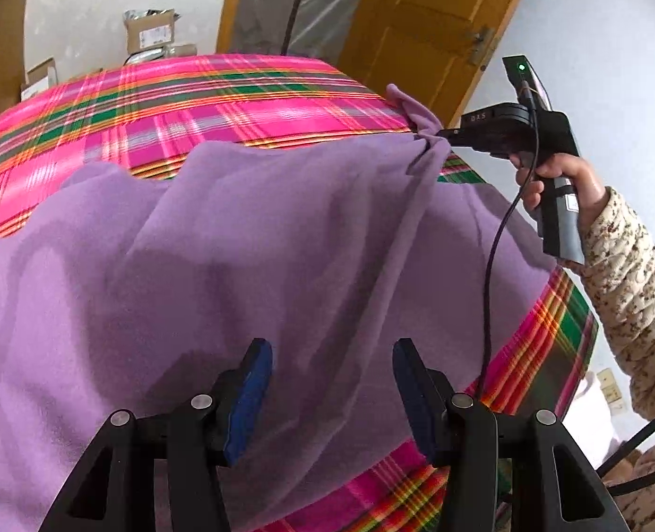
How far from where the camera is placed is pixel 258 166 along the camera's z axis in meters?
0.201

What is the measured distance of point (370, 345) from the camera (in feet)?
0.472

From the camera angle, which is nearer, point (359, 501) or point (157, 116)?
point (359, 501)

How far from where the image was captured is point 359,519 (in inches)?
3.84

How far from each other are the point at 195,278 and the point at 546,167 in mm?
297

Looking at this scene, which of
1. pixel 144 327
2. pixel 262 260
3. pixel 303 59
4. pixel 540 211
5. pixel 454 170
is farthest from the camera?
pixel 303 59

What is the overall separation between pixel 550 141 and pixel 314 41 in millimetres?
1760

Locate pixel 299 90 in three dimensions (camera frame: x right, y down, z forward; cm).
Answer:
(-4.4, -26.9, 38.6)

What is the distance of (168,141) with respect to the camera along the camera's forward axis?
233mm

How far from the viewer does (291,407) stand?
0.122 m

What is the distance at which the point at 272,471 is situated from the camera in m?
0.099

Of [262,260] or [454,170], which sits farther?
[454,170]

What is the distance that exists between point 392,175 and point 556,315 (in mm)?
212

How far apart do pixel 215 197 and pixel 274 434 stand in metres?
0.140

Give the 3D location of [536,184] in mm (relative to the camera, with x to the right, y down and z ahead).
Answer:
(198, -78, 218)

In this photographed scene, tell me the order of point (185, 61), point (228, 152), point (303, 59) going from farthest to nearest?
1. point (303, 59)
2. point (185, 61)
3. point (228, 152)

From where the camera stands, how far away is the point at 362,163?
0.221 m

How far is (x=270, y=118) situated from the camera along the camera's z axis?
30.0cm

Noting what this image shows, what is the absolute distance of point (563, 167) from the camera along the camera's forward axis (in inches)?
7.50

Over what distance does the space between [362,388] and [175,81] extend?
1.526 feet

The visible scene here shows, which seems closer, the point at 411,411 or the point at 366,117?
the point at 411,411

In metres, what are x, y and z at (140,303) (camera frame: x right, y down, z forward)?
(-0.087, 0.017, 0.115)

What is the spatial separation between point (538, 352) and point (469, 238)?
11.9 cm
